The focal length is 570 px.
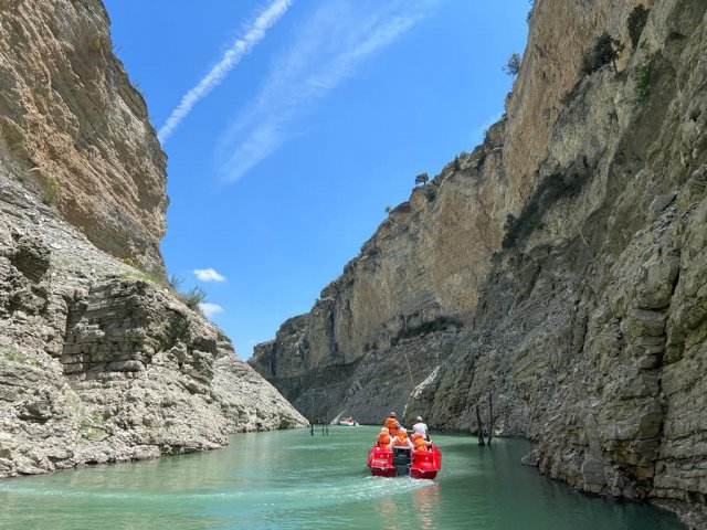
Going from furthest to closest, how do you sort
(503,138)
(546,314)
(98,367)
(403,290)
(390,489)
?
1. (403,290)
2. (503,138)
3. (546,314)
4. (98,367)
5. (390,489)

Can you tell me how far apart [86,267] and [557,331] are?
20498 mm

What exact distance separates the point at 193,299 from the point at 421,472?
24.1 meters

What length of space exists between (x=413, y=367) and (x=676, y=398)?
1976 inches

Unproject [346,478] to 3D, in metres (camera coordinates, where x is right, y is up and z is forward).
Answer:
(-0.21, -6.15, 16.27)

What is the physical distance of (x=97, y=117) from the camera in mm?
32688

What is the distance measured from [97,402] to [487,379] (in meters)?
22.9

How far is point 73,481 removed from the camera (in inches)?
532

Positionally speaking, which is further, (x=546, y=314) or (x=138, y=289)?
(x=546, y=314)

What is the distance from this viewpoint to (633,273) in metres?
12.2

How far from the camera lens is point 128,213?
113ft

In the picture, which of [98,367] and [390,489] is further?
[98,367]

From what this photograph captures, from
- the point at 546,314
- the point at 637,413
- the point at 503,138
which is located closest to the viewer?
the point at 637,413

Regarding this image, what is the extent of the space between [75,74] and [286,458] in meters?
23.4

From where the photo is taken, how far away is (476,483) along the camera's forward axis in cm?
1466

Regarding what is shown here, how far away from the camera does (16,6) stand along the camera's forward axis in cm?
2702

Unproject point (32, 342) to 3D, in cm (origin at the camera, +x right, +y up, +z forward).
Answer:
(-986, -239, 1738)

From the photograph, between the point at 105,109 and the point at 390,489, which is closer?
the point at 390,489

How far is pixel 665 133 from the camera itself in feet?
50.5

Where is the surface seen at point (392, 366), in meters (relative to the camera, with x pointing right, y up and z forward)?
(4.39, -11.32, 63.31)

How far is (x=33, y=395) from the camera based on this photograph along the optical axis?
49.0 feet

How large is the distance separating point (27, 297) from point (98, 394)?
3.74 metres

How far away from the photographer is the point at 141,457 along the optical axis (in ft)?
58.6
